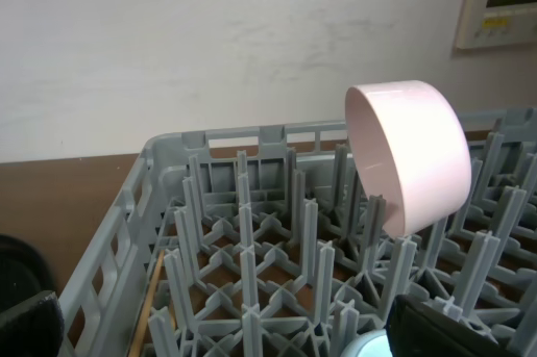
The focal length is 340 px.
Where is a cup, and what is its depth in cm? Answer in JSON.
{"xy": [409, 147], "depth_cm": 20.6}
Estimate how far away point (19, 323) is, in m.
0.08
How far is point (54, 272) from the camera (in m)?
0.38
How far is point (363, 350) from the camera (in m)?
0.15
